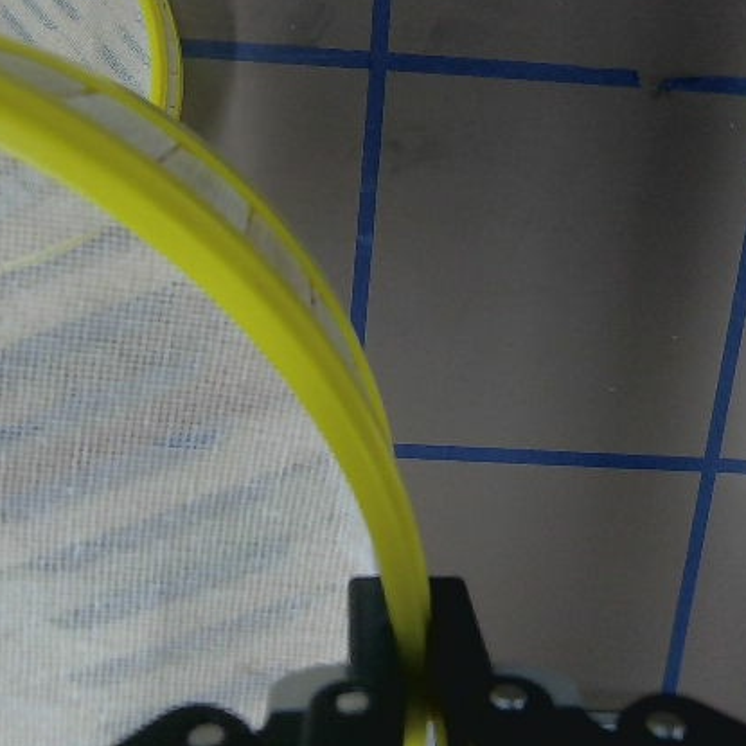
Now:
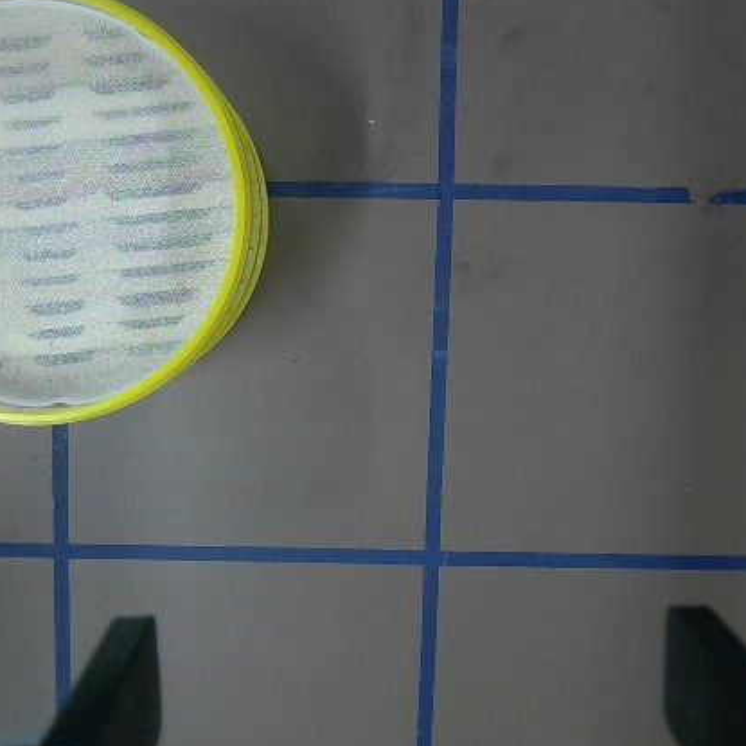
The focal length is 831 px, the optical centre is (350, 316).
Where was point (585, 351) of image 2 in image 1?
[517, 242]
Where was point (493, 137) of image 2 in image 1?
[432, 2]
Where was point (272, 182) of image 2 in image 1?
[186, 40]
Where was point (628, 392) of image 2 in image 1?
[559, 287]
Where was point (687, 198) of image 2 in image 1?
[636, 82]
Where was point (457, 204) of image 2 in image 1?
[390, 75]
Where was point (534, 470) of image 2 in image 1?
[458, 364]
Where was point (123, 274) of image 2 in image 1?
hidden
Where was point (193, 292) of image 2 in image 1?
hidden
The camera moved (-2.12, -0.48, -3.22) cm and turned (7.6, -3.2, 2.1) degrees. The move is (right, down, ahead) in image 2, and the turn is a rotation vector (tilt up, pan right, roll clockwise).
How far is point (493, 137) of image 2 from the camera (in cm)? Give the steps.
Match in image 1: (432, 2)
Lens distortion: small
Corrected for the turn = (432, 2) rotated by (-7.6, 3.2, -2.1) degrees = (466, 118)
Shift in x = 466 - 493 = -27 px
Pixels from centre = 466 - 350 = 116 px
Depth = (focal length · move right - pixels from centre · move ahead) / shift = (831 · (-2.12) - 116 · (-3.22)) / (-27) = (-1761.72 - (-373.52)) / (-27) = -1388.2 / (-27) = 51.4 cm
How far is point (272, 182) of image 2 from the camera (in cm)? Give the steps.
Match in image 1: (186, 40)
Lens distortion: small
Corrected for the turn = (186, 40) rotated by (-7.6, 3.2, -2.1) degrees = (231, 165)
Shift in x = 231 - 272 = -41 px
Pixels from centre = 231 - 350 = -119 px
Depth = (focal length · move right - pixels from centre · move ahead) / shift = (831 · (-2.12) - (-119) · (-3.22)) / (-41) = (-1761.72 - 383.18) / (-41) = -2144.9 / (-41) = 52.3 cm
